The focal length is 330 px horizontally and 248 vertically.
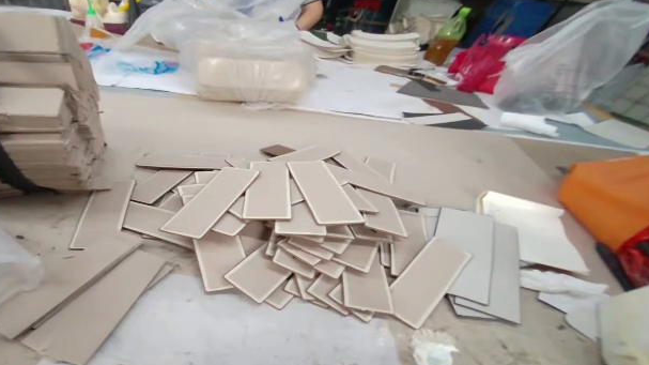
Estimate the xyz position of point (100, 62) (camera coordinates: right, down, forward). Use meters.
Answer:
(-0.616, -0.438, 0.899)

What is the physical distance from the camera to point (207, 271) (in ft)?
1.198

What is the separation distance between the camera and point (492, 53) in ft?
4.131

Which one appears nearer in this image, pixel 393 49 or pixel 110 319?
pixel 110 319

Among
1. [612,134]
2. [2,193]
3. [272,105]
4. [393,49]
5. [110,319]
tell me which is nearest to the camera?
[110,319]

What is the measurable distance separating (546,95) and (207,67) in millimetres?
960

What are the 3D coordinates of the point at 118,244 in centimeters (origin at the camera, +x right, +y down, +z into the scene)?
(-26.6, 10.2, 37.4)

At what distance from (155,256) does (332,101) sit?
80.0 cm

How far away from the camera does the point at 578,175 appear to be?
2.575 feet

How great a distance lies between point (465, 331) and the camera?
0.425m

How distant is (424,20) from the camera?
226.4cm

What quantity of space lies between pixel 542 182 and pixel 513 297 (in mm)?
458

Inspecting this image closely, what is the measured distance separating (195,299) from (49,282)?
174 millimetres

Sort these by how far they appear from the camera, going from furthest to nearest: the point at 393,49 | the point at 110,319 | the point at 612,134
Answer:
the point at 393,49, the point at 612,134, the point at 110,319

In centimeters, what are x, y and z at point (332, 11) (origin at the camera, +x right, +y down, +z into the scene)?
(-1.5, -253.0, 459.0)

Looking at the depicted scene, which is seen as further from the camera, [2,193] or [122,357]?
[2,193]

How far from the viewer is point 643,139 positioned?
4.112 ft

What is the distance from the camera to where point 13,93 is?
324 millimetres

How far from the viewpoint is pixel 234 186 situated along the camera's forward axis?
0.470 metres

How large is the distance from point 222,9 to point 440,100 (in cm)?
73.0

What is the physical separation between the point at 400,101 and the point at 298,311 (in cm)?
93.8

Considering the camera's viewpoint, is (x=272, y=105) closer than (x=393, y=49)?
Yes

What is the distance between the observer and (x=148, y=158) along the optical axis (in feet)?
1.893
